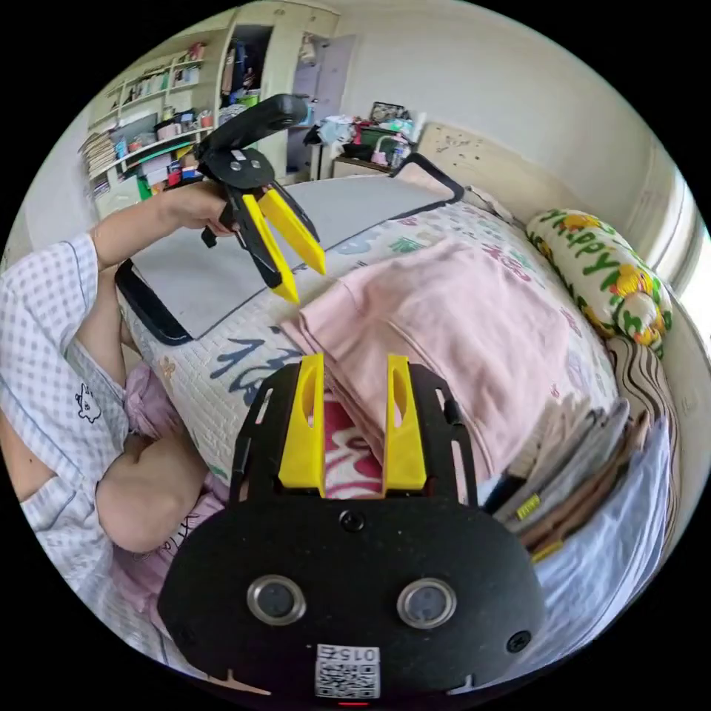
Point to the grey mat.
(341, 207)
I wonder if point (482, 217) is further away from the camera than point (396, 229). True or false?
True
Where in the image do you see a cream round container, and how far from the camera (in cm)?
I can't tell, because I don't see any cream round container.
